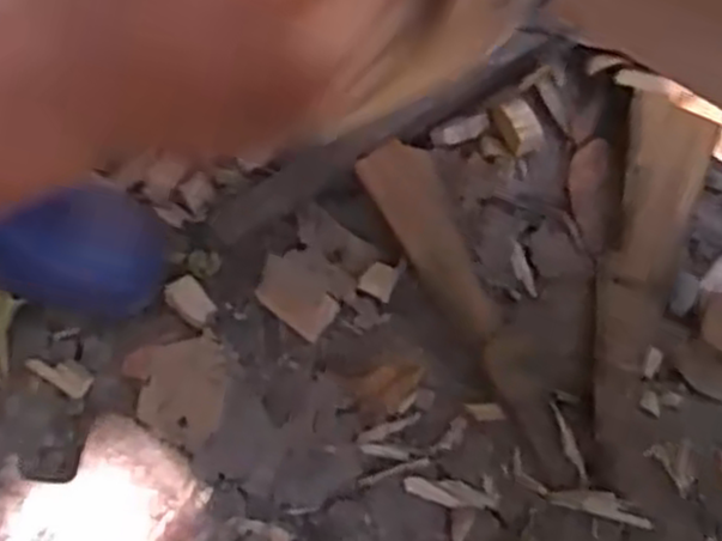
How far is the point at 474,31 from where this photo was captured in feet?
0.999

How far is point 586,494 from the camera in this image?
691mm

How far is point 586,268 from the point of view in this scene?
0.758m

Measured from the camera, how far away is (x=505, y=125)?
2.605 ft

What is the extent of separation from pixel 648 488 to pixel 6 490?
1.649 feet

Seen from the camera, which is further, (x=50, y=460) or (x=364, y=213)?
(x=364, y=213)

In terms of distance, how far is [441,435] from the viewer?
723 millimetres

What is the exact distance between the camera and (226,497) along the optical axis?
704 millimetres

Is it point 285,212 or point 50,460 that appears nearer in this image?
point 50,460

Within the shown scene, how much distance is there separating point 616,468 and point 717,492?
0.260 feet

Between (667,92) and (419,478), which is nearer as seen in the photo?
(419,478)

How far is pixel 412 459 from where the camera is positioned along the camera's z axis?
0.710 m

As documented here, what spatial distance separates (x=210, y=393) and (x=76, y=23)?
0.530 m

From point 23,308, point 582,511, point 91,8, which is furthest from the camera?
point 23,308

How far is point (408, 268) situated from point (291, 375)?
0.132 metres

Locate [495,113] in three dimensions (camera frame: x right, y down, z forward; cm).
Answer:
(11.9, -14.0, 79.6)

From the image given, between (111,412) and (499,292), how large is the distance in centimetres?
33.4

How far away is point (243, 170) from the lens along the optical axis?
31.90 inches

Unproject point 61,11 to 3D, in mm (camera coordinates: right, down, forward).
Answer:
(-75, -65, 228)

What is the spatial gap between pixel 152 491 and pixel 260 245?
22.0 cm

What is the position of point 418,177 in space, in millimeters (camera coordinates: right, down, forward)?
(50, -80, 776)

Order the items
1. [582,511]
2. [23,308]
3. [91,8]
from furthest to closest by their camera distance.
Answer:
[23,308]
[582,511]
[91,8]

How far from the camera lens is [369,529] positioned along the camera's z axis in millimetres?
690
